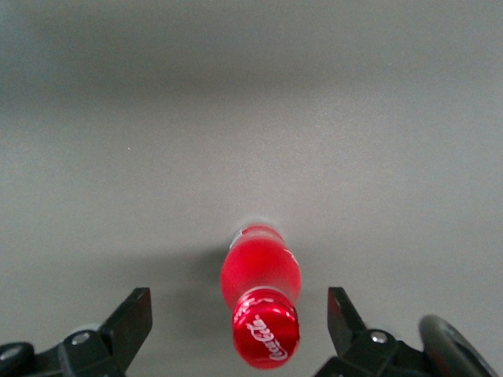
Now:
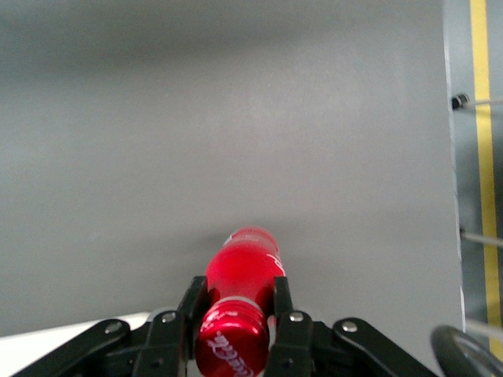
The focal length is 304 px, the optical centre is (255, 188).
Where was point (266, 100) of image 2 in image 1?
[275, 168]
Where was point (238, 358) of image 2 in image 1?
moved
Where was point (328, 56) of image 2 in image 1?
[367, 113]
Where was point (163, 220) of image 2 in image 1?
hidden
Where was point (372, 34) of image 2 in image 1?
[429, 87]
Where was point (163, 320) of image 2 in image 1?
on the gripper
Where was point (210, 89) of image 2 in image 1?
[192, 146]
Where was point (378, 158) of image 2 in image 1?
[434, 263]
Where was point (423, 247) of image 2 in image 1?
out of view
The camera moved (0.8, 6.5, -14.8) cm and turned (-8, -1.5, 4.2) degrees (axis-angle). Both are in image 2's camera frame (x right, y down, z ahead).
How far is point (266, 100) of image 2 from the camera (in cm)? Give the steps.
In image 1: (275, 168)
Lens distortion: small
With the camera's turn undone = (275, 168) rotated by (8, 1.5, -4.2) degrees = (280, 123)
Shift in y = 123 - 100 = 23 px
Pixels from centre = 123 - 188 = -65 px
Depth = (focal length * move down - pixels from centre * move ahead) / shift = (304 * 6.5 - (-65) * (-14.8)) / 23 = (1976 - 962) / 23 = 1014 / 23 = 44.1 cm
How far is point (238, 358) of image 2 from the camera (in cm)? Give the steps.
In image 1: it moved, so can't triangulate
Depth by eye ≈ 12.1 cm
